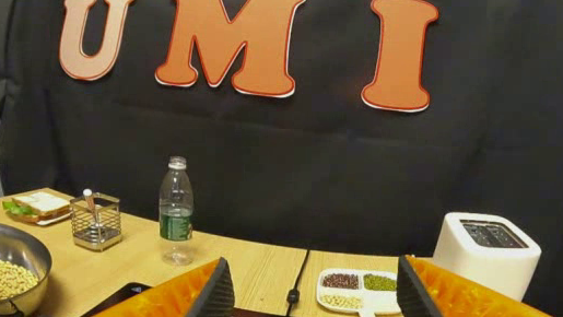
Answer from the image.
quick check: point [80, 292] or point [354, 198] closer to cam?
point [80, 292]
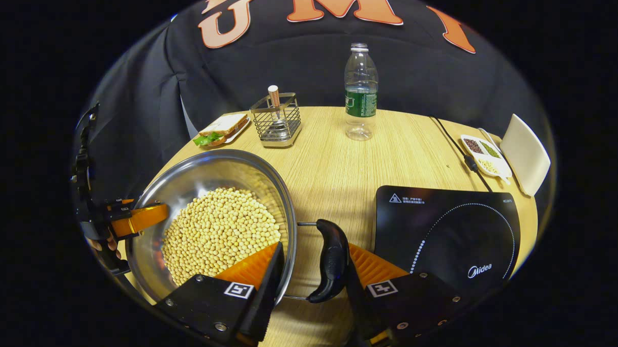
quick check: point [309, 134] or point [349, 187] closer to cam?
point [349, 187]
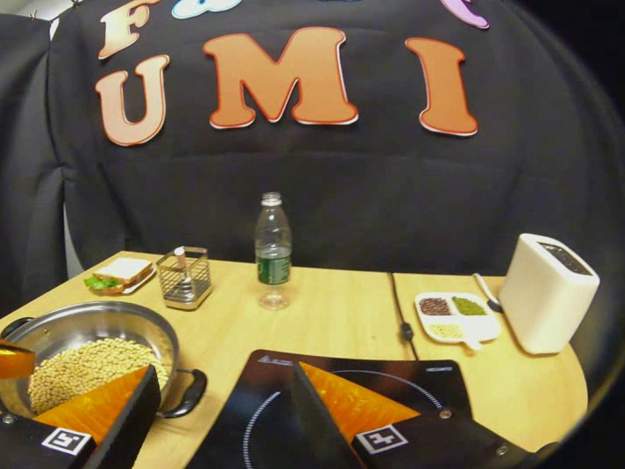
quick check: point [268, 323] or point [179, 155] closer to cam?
point [268, 323]
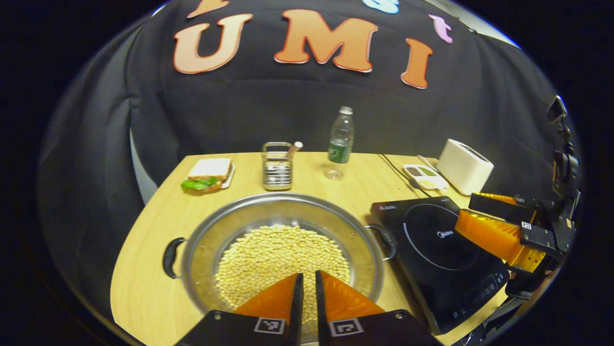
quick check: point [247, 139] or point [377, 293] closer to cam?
point [377, 293]
